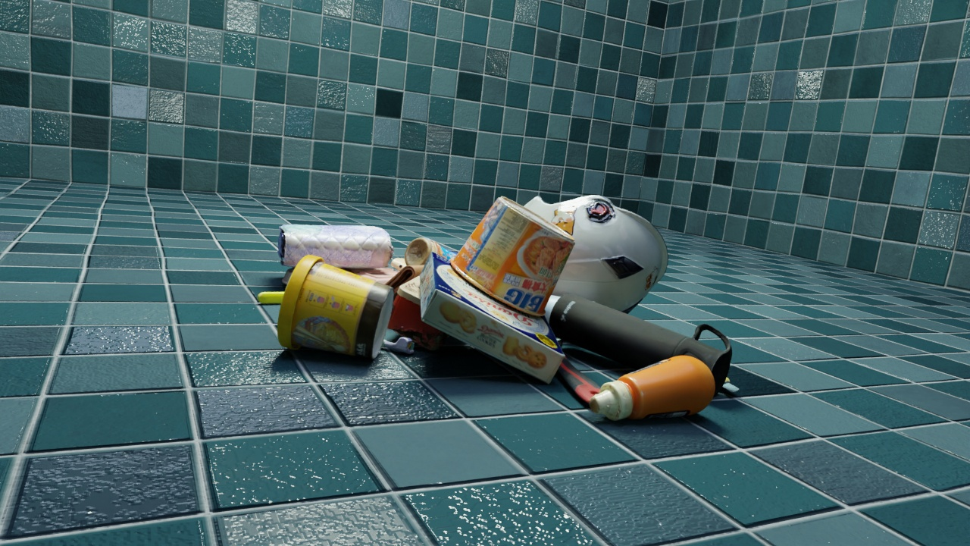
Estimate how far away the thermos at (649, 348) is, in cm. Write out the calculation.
Opposite edges: (546, 315), (730, 362)
Actual span parallel to the image plane: about 25.6 cm
Span in the image = sqrt((730 - 546)^2 + (362 - 315)^2) = 190 px
Focal length: about 700 px
Distance from the camera = focal length * actual span / span in the image = 700 * 25.6 / 190 = 94.3 cm
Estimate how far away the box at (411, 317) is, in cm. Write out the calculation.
Opposite edges: (403, 283), (433, 350)
Actual span parallel to the image plane: about 10.5 cm
Span in the image = sqrt((433 - 403)^2 + (350 - 283)^2) = 73 px
Distance from the camera = focal length * actual span / span in the image = 700 * 10.5 / 73 = 100.7 cm
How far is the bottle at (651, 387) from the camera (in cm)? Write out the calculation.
Opposite edges: (588, 402), (716, 386)
Actual span parallel to the image plane: about 14.1 cm
Span in the image = sqrt((716 - 588)^2 + (402 - 386)^2) = 129 px
Distance from the camera = focal length * actual span / span in the image = 700 * 14.1 / 129 = 76.5 cm
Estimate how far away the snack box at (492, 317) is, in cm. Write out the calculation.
Opposite edges: (420, 279), (560, 364)
Actual span parallel to the image plane: about 21.2 cm
Span in the image = sqrt((560 - 420)^2 + (364 - 279)^2) = 164 px
Distance from the camera = focal length * actual span / span in the image = 700 * 21.2 / 164 = 90.5 cm
